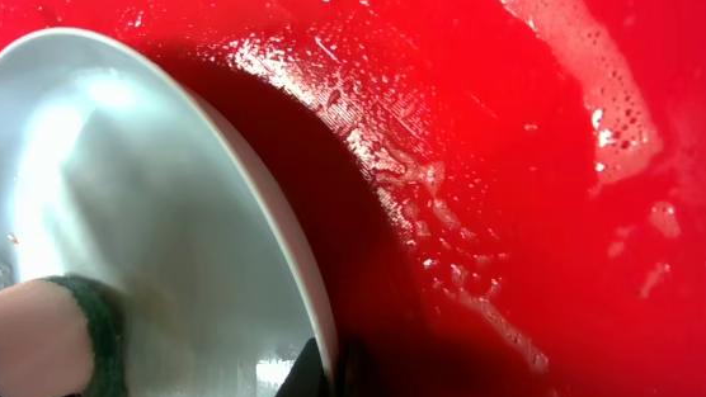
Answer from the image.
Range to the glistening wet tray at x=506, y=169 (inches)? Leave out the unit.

3.0

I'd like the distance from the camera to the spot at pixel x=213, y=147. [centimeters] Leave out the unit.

9.7

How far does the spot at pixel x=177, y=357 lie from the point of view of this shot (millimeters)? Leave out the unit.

117

